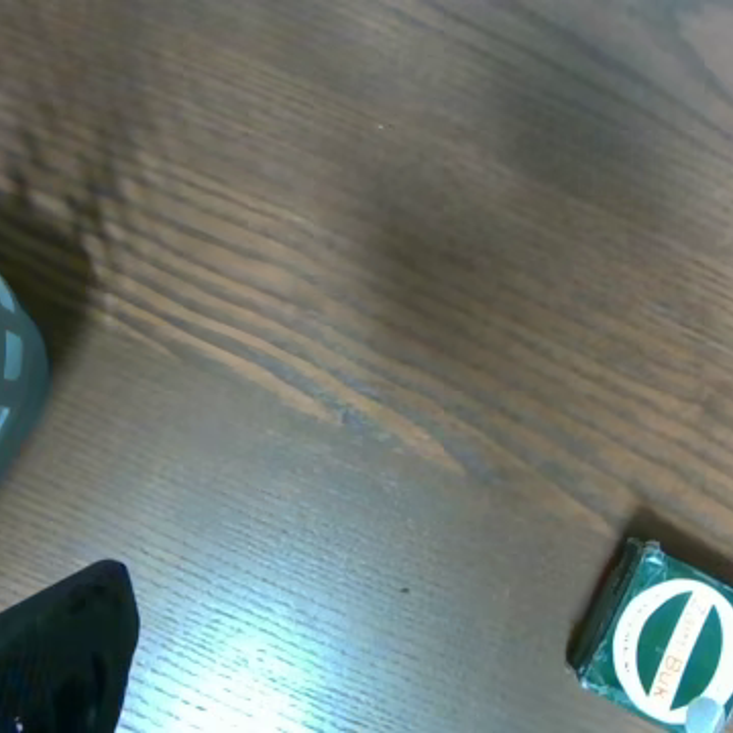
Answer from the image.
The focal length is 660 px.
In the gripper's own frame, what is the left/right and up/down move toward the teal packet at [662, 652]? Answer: 8.7 centimetres right / 14.8 centimetres down.
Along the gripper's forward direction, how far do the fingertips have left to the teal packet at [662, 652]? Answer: 11.8 centimetres.
